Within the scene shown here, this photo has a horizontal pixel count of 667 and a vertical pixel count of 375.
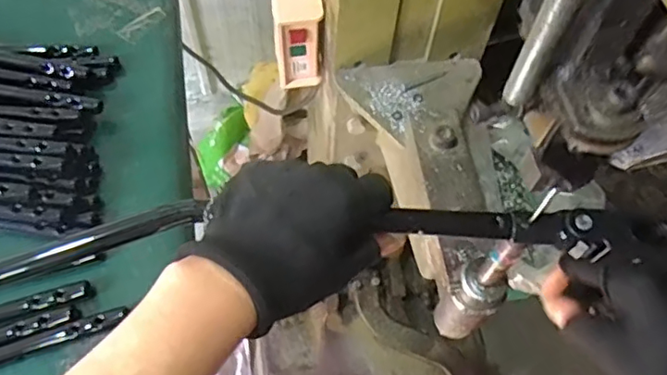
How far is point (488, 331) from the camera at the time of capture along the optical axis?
4.222ft

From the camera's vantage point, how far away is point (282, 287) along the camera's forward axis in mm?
298

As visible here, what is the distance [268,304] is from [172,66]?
44.4 cm

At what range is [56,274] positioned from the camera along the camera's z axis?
0.522m

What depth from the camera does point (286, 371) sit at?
117.0cm

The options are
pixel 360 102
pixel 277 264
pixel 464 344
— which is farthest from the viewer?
pixel 464 344

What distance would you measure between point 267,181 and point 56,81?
0.391 meters

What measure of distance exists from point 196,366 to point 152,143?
38.8 centimetres

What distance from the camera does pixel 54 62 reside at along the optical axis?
24.00 inches

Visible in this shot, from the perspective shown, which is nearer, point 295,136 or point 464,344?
point 464,344

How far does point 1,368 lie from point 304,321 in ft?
2.479

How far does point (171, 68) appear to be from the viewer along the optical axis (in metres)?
0.658

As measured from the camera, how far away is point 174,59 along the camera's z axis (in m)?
0.666

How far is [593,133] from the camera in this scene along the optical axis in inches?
7.87

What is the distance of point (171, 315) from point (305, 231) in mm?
77

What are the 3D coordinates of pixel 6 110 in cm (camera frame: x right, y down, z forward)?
(-32.5, -7.6, 57.3)

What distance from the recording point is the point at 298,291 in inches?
12.02

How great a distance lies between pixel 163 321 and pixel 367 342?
957 millimetres

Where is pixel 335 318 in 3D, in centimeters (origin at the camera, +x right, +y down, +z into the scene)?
(0.3, 26.3, 119.0)

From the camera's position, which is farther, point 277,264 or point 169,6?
point 169,6

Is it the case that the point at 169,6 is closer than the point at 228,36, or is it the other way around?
the point at 169,6

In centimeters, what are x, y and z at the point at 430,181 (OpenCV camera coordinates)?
(8.3, -0.6, 50.2)

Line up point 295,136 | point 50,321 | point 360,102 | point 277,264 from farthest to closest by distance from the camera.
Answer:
point 295,136 > point 360,102 > point 50,321 > point 277,264
